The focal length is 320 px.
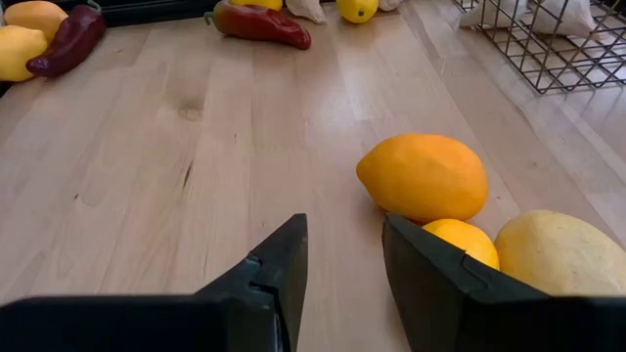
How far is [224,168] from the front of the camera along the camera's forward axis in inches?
10.13

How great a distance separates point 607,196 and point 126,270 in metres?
0.330

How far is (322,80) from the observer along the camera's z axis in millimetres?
326

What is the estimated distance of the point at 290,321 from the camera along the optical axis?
7.5 cm

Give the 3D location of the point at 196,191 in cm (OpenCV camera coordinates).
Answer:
(-9.0, 1.2, 24.4)

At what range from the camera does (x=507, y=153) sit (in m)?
0.248

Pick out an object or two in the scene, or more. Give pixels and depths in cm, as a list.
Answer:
- pale yellow fruit (558,248): 14.7 cm
- orange fruit (423,176): 18.3 cm

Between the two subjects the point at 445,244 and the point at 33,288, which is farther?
the point at 33,288

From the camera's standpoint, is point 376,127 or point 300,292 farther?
point 376,127

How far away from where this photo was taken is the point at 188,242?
216 millimetres

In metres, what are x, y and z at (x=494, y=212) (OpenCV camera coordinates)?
(0.124, 0.026, 0.215)

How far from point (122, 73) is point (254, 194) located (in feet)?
0.813

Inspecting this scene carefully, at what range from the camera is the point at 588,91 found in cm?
28.7

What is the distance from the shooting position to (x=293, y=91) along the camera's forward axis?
1.043ft

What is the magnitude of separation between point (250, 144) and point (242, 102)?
6.1 cm

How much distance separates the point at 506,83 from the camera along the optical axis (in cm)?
30.2

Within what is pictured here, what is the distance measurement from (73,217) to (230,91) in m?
0.175

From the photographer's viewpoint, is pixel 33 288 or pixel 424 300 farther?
pixel 33 288
